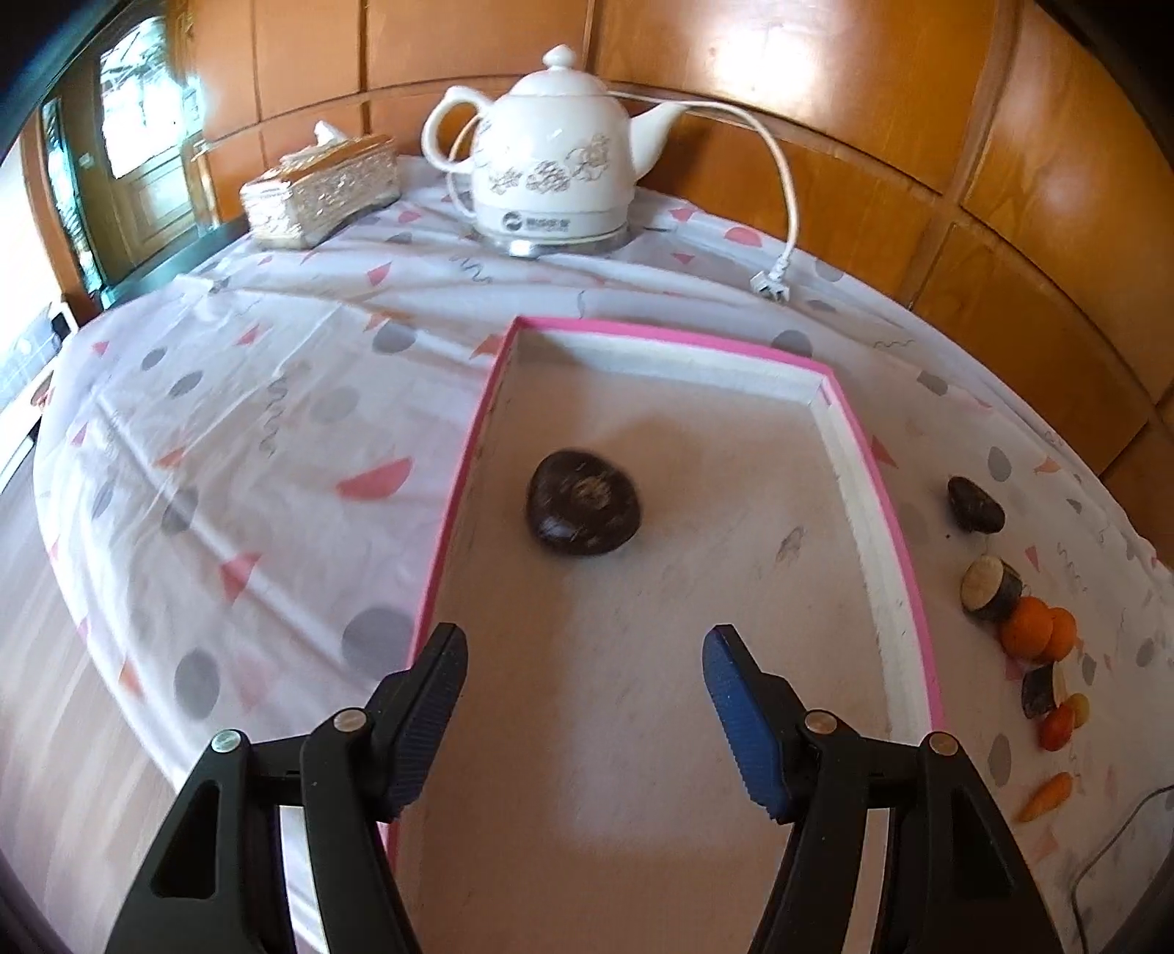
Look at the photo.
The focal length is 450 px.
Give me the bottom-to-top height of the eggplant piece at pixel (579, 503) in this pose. 1.0 inches
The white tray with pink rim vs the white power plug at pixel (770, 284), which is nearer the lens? the white tray with pink rim
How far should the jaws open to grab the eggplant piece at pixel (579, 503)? 1.7 inches
